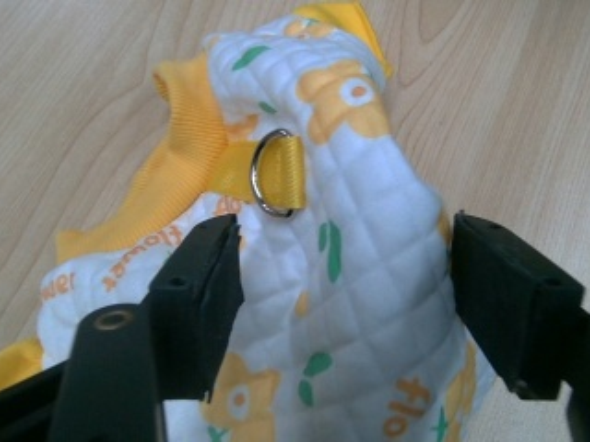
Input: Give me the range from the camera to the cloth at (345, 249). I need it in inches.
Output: The camera is 3.6 inches from the cloth at (345, 249).
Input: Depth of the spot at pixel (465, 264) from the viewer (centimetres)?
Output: Close to 8.9 centimetres.
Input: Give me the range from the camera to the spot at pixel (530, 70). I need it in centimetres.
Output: Estimated at 19.7 centimetres.
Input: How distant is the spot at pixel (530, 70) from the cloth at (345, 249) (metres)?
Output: Around 0.171 metres.
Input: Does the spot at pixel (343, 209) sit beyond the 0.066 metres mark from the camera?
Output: yes
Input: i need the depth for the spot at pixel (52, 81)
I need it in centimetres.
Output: The depth is 19.3 centimetres.
